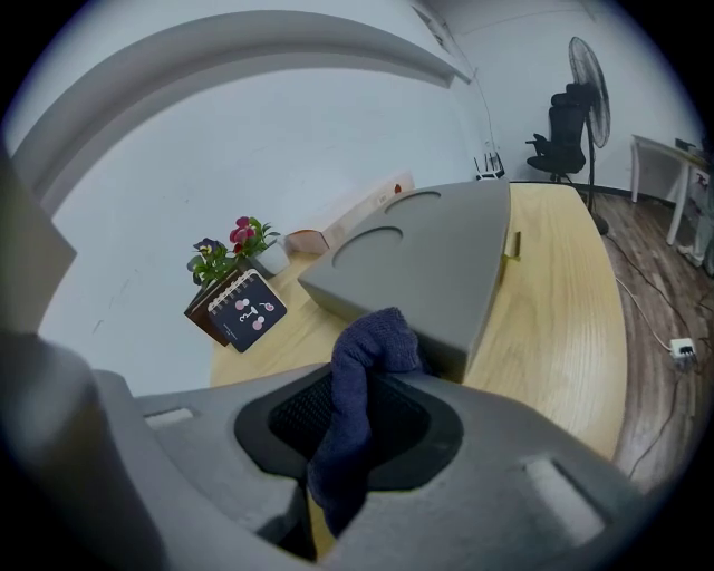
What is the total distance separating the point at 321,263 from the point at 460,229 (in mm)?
144

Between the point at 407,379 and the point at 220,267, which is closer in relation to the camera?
the point at 407,379

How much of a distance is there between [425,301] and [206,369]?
0.623 metres

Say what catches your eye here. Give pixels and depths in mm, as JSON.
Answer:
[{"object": "box", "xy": [434, 258], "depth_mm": 113}, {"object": "cloth", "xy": [363, 357], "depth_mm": 94}]

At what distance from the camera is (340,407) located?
8.7 cm

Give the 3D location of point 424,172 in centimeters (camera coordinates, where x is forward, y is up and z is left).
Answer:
(82.1, 63.0, -40.1)

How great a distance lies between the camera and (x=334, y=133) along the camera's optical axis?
1.574 ft

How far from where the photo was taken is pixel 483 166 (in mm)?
1364

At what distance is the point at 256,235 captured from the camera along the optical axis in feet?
1.106

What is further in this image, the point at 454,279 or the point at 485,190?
the point at 485,190

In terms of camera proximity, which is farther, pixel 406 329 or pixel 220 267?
pixel 220 267

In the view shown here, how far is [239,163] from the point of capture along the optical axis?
0.346 meters

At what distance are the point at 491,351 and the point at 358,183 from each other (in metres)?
0.658

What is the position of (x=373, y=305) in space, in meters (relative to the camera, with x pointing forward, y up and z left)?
(0.106, -0.014, -0.012)

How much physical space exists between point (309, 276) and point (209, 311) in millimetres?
179

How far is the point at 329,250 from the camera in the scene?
212 mm

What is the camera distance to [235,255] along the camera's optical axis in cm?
32.5

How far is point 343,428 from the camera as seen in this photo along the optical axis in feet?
0.271
